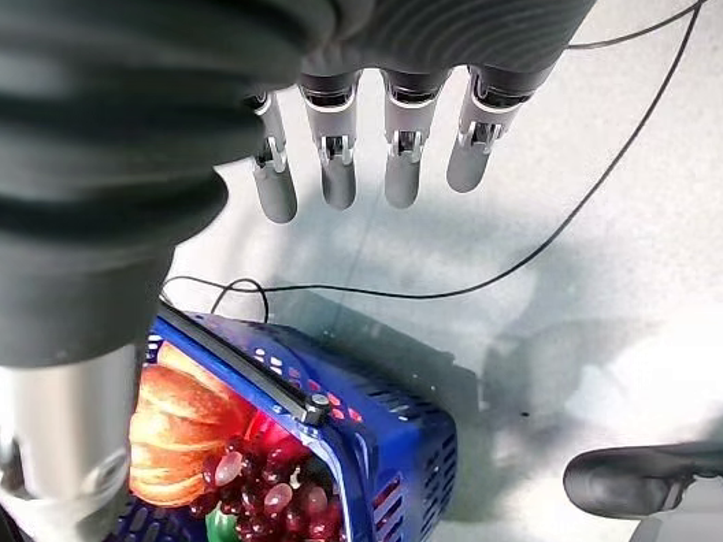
**Question:** Could you estimate how far the surface at (185,77) is from the camera in cm? Digits only.
**Answer:** 5.3

**Question:** What's the straight distance from the surface at (85,504) over to the surface at (623,381) in cm? Digits only.
**Answer:** 59.7

**Question:** Can you tell how far the surface at (564,508) is from the camera in cm? Digits only.
**Answer:** 53.9

**Question:** Does the surface at (211,483) sit beyond the 23 cm mark from the camera? Answer yes or no.
**Answer:** yes

**Question:** Of the surface at (277,200) and the surface at (623,381), which is a longer way from the camera?
**Answer:** surface at (623,381)

